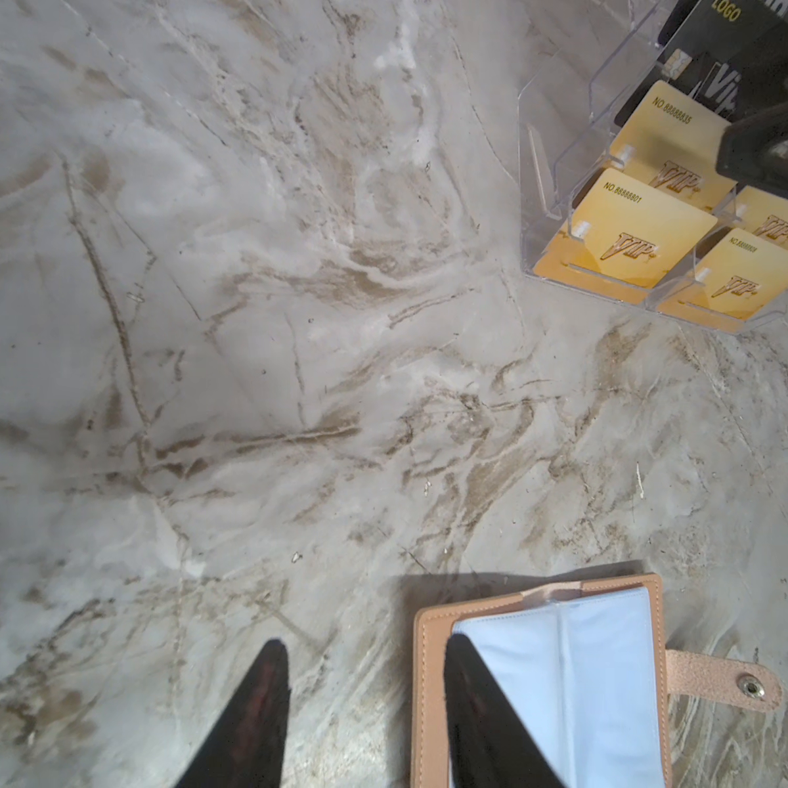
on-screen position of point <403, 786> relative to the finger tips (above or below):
below
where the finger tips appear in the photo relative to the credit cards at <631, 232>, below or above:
below
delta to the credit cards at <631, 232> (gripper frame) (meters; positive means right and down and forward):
(+0.141, -0.064, +0.182)
